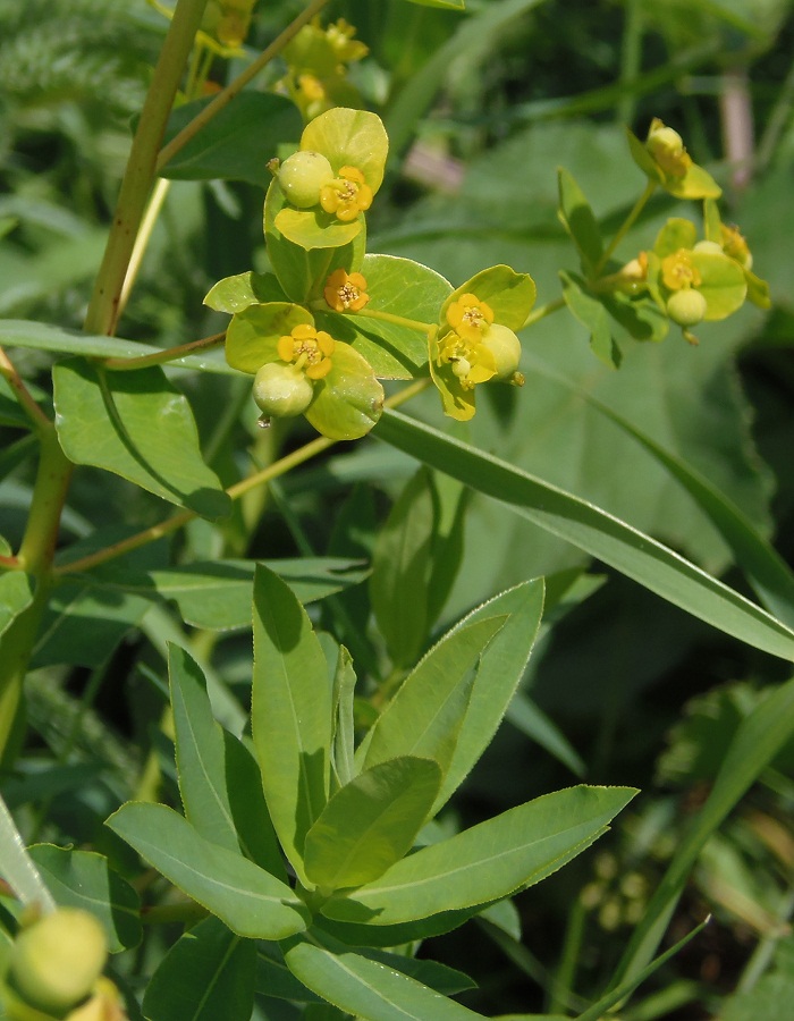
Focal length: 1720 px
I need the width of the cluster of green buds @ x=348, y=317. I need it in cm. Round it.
3 centimetres.

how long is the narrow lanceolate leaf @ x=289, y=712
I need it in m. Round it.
0.03 metres.

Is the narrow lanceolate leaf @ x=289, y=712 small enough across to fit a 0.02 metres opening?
Yep.

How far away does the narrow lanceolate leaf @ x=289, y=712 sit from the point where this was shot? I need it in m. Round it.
0.18 metres.

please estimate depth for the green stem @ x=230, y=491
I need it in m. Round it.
0.20 metres.

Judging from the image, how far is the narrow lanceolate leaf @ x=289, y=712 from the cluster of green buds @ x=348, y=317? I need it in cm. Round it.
4 centimetres.

